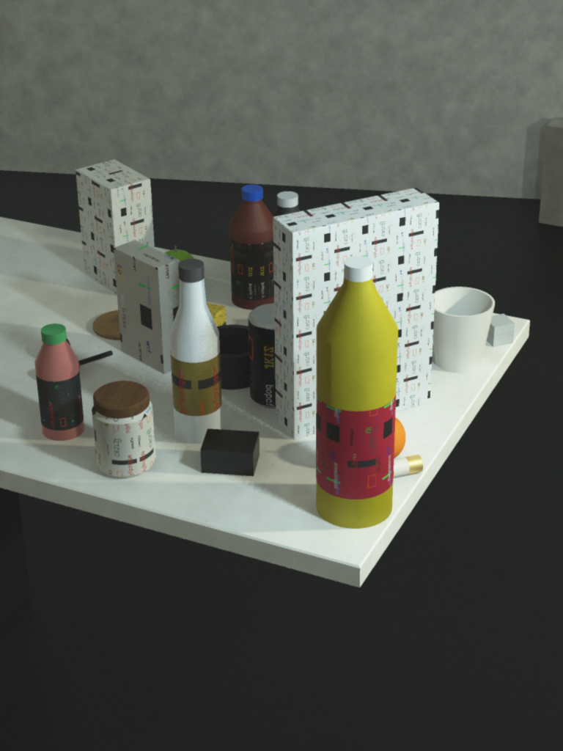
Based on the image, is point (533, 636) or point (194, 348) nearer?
point (194, 348)

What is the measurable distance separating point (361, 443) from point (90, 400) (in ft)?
1.505

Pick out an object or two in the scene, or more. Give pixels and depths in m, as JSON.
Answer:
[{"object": "bottle", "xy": [59, 386], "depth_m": 1.772}, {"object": "block", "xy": [230, 452], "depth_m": 1.724}]

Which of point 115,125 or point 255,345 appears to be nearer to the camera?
point 255,345

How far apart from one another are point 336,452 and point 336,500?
0.064 m

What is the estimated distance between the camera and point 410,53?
434.3cm

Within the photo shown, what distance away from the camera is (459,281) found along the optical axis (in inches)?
157.77

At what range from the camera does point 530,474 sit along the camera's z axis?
3182 millimetres

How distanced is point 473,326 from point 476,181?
2.684 m

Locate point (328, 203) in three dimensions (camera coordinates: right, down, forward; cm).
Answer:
(14.4, -53.0, 449.1)

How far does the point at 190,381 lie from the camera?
1757 millimetres

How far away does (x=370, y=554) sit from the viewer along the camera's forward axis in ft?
5.273

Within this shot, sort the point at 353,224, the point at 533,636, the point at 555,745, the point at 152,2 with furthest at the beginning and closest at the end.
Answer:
the point at 152,2, the point at 533,636, the point at 555,745, the point at 353,224

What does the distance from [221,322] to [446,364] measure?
329mm

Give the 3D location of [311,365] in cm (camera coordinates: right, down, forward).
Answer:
(3.7, -1.2, 176.6)

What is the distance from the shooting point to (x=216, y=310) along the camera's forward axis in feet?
6.705

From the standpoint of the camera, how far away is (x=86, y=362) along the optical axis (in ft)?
6.421

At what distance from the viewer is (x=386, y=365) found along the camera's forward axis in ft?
5.091
